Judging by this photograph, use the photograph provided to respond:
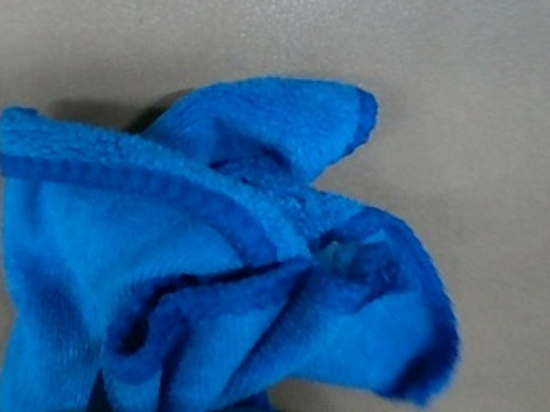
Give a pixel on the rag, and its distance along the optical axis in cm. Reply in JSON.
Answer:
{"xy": [214, 258], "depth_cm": 13.1}

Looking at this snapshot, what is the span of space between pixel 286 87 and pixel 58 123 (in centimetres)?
4.8

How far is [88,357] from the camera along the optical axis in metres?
0.141

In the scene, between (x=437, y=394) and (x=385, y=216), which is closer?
(x=385, y=216)

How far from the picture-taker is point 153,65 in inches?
5.79

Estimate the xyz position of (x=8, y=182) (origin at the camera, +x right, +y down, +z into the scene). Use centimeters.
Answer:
(-5.6, -0.5, 14.1)

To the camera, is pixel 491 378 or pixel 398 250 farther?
pixel 491 378

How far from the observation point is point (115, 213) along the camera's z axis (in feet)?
0.440

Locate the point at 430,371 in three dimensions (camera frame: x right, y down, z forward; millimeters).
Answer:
(34, 36, 162)

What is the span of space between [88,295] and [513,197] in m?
0.099

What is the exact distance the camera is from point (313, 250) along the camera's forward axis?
14.1 cm

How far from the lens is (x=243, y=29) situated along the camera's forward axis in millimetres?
148

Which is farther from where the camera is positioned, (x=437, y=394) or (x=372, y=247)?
(x=437, y=394)

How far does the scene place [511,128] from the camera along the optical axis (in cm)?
16.3

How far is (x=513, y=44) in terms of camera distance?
0.158 metres

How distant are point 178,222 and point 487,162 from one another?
2.98 inches

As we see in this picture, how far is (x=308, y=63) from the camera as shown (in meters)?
0.152

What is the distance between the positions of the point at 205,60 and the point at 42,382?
7.5cm
